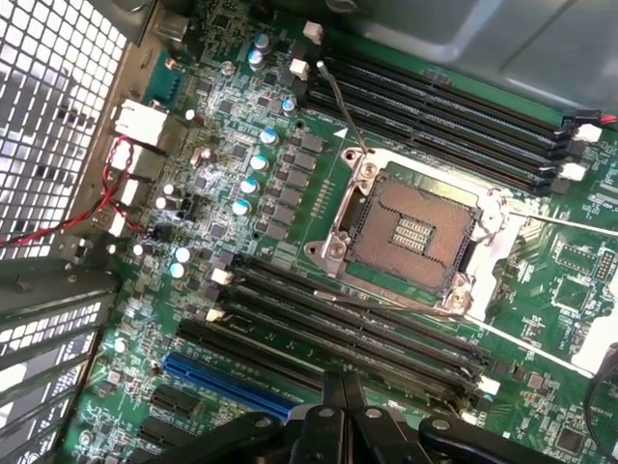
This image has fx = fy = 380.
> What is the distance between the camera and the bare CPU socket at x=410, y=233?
21 cm
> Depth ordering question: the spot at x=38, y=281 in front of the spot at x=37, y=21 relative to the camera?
No
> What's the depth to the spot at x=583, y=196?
20 cm
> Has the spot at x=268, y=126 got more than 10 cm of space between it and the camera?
Yes
